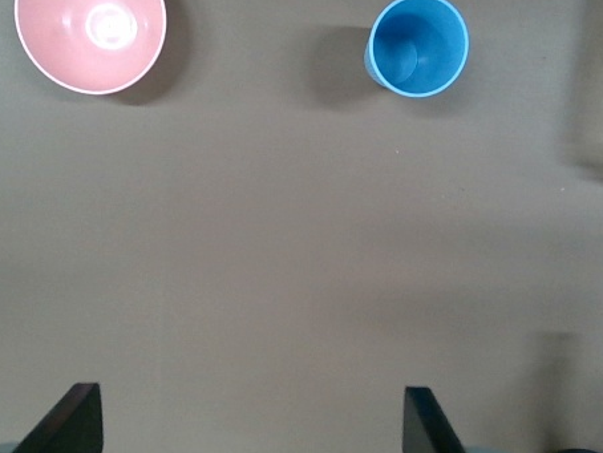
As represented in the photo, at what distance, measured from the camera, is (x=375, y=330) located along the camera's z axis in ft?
1.94

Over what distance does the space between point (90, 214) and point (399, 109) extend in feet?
1.13

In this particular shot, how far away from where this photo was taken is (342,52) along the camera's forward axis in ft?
1.70

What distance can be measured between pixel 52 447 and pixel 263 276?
451 mm

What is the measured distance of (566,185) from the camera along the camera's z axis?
0.56 m

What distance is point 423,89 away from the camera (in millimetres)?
461

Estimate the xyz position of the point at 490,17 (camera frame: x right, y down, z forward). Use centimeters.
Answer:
(19.3, -21.3, 51.9)

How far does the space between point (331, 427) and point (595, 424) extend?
322 millimetres

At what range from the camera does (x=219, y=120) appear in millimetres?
529

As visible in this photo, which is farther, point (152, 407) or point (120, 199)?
point (152, 407)

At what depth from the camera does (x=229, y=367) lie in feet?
1.94

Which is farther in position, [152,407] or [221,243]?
[152,407]

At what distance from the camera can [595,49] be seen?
0.53 metres

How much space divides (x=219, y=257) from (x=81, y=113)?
207 mm

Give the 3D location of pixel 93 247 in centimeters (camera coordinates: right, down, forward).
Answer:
(-22.6, 2.3, 55.3)

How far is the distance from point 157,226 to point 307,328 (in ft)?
0.66

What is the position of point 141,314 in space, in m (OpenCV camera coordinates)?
(-0.179, 0.098, 0.572)

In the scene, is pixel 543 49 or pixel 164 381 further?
pixel 164 381

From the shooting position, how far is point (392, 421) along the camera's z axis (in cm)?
61.8

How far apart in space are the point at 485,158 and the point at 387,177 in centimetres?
10.7

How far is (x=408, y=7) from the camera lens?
437 mm
